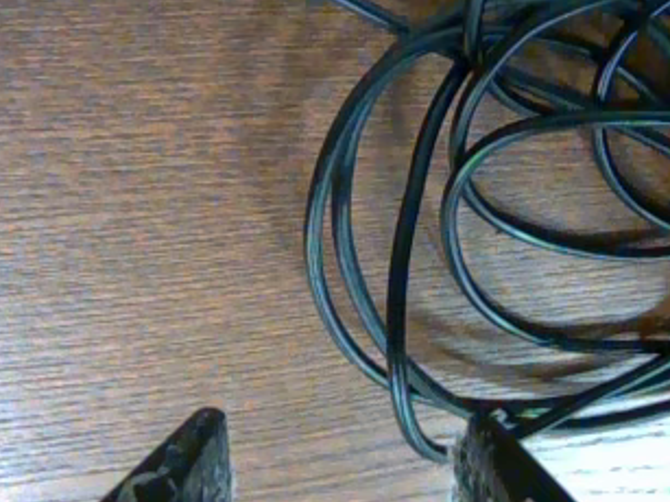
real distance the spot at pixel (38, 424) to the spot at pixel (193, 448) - 10.4cm
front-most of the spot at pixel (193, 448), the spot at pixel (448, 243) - The spot at pixel (193, 448)
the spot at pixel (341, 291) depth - 16.3cm
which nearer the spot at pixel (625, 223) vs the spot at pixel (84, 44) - The spot at pixel (84, 44)
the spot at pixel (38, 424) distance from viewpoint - 16.9cm
